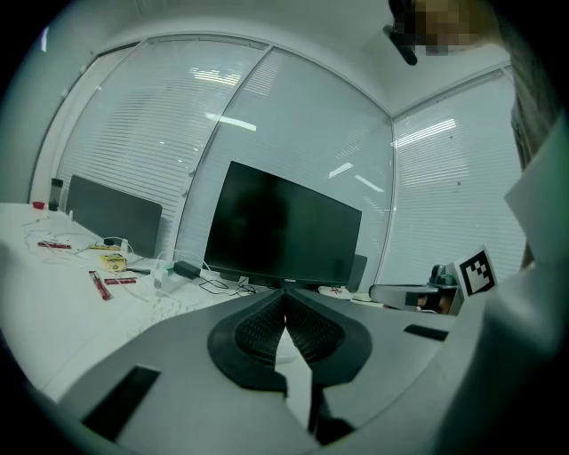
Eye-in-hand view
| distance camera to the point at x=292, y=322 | 0.093 m |
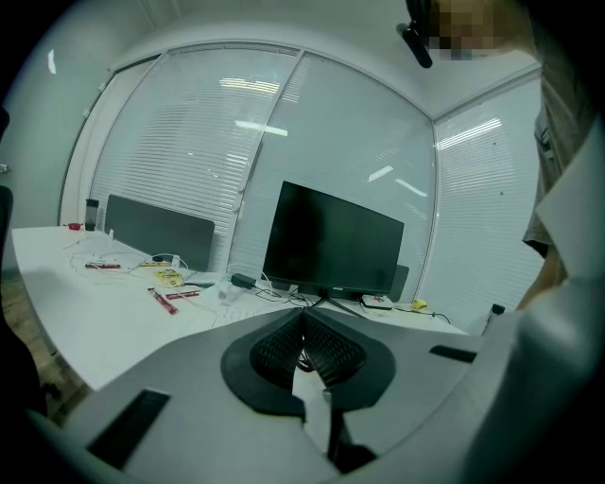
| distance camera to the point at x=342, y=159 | 0.691 m |
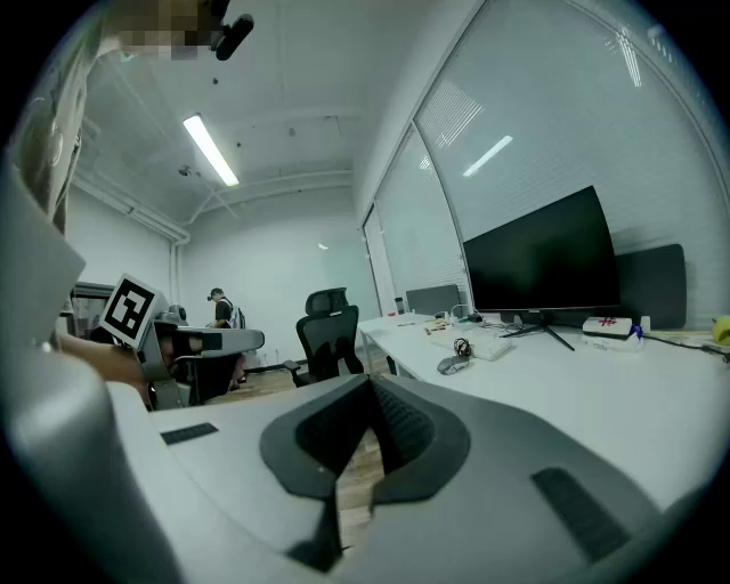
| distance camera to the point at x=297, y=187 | 2.936 m |
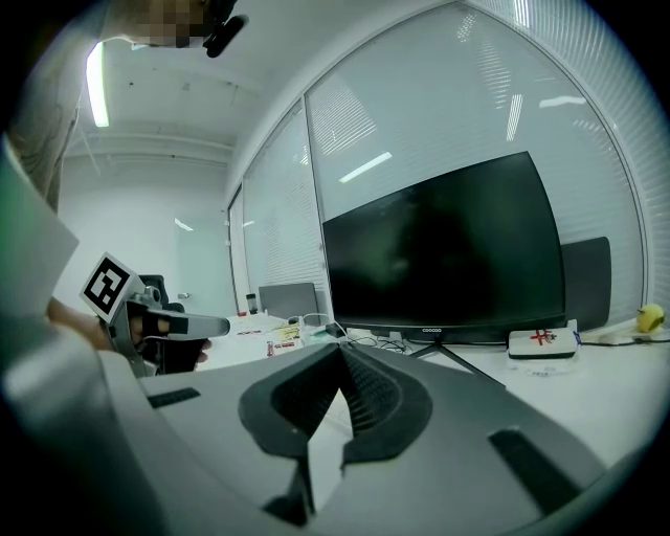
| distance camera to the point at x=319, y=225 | 0.774 m |
